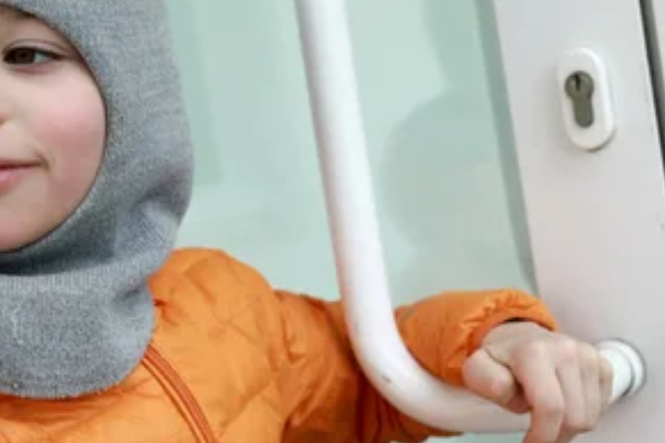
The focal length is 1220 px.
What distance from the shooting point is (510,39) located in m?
0.76

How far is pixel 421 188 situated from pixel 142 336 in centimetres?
25

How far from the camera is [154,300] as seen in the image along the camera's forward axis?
747 mm

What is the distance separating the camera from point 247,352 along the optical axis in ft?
2.47

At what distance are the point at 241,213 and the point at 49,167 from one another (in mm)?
346

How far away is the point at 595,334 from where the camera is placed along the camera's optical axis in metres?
0.76

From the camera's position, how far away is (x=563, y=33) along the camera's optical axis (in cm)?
74

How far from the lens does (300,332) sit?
808 millimetres

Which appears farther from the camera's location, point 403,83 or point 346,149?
point 403,83

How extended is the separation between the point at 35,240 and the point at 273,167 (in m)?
0.32

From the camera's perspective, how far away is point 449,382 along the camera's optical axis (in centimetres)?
74

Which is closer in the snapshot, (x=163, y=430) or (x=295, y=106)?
(x=163, y=430)

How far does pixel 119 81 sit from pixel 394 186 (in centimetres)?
25

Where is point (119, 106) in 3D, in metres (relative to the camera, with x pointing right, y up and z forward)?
(-0.12, 0.06, 0.68)

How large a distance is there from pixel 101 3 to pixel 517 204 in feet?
1.01

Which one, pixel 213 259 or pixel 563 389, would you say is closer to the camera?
pixel 563 389

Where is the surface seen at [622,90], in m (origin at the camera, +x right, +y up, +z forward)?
(0.17, 0.08, 0.73)

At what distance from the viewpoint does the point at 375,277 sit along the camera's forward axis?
73cm

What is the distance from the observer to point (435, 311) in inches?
30.1

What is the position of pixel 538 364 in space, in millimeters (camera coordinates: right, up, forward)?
(114, -79, 679)

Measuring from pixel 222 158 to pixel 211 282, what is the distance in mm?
236
